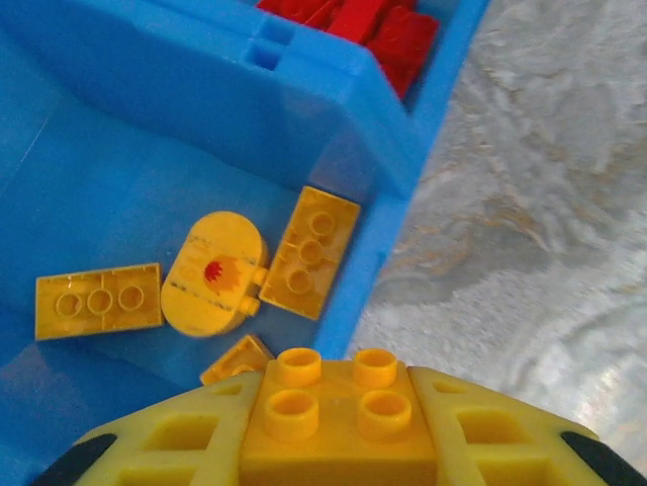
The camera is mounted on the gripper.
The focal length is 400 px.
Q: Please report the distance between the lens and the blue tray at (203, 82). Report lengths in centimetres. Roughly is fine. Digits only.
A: 15
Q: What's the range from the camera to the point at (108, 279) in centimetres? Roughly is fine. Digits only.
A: 20
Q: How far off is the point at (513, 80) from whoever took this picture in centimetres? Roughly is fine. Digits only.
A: 25
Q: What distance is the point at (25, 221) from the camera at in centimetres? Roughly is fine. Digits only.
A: 23
